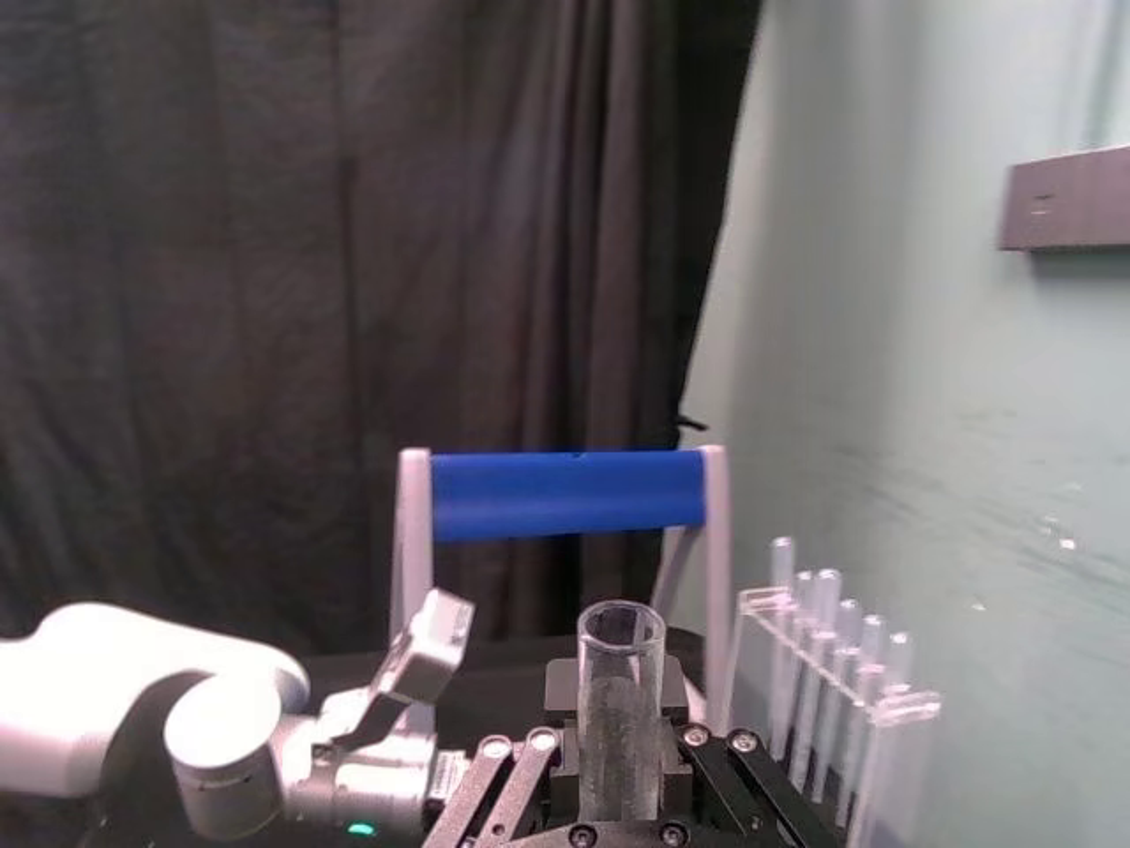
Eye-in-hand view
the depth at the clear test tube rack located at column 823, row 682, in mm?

504

